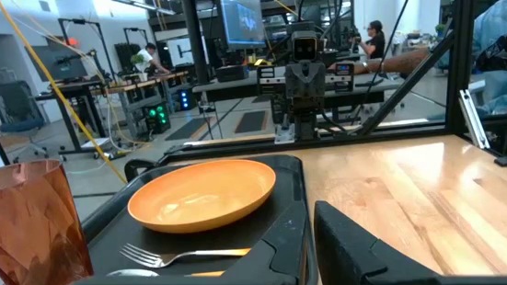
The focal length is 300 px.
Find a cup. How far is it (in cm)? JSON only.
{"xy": [37, 256], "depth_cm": 28.8}
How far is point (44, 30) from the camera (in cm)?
415.0
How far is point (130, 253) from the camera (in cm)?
43.1
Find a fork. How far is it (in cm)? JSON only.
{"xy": [155, 261], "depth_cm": 40.2}
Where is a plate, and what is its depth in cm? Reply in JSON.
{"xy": [209, 193], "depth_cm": 58.4}
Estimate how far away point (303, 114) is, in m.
0.755
